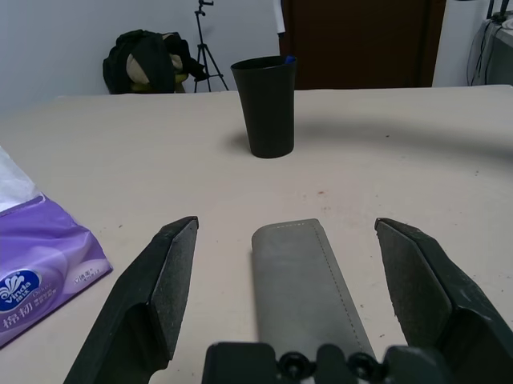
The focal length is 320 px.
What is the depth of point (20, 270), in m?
0.205
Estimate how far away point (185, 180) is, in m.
0.391
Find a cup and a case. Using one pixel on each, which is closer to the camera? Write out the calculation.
Cup: pixel (266, 105), depth ≈ 37.2 cm
Case: pixel (309, 280), depth ≈ 19.7 cm
Comparison: 19.7 < 37.2
Closer to the camera: case
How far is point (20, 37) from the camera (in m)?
1.272
